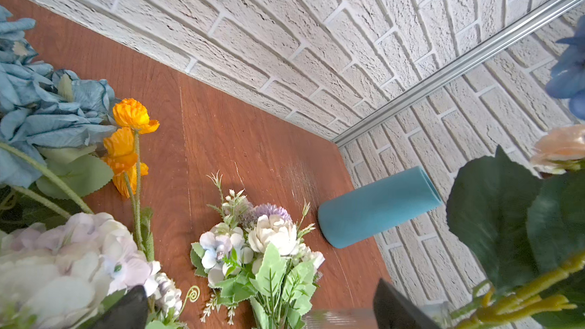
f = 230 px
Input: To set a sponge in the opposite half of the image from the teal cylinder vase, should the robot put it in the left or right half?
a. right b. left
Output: b
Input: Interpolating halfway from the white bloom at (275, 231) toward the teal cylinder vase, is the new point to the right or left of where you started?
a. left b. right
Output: b
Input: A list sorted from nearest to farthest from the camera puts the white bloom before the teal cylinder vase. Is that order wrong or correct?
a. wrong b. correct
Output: b
